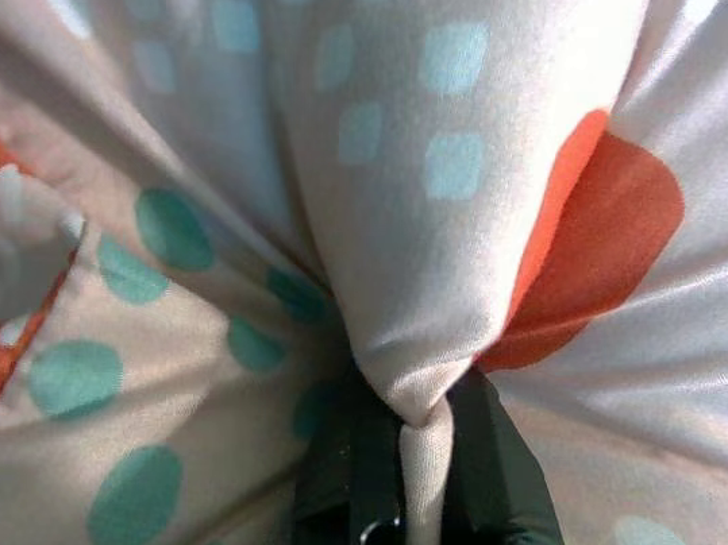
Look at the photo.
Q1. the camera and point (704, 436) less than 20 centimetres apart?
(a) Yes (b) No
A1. (a)

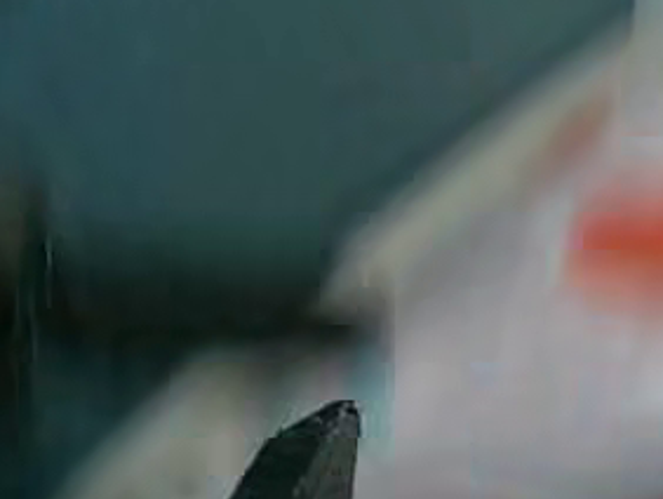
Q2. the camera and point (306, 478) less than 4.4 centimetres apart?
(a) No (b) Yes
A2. (a)

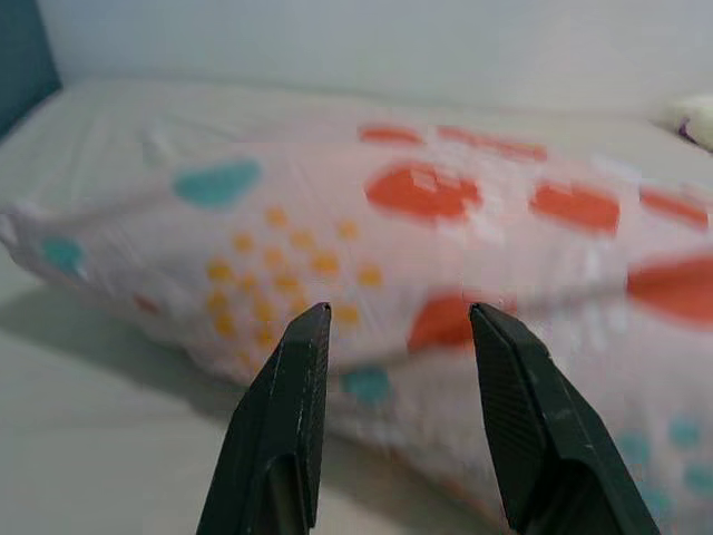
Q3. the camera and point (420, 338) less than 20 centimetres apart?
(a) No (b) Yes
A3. (a)

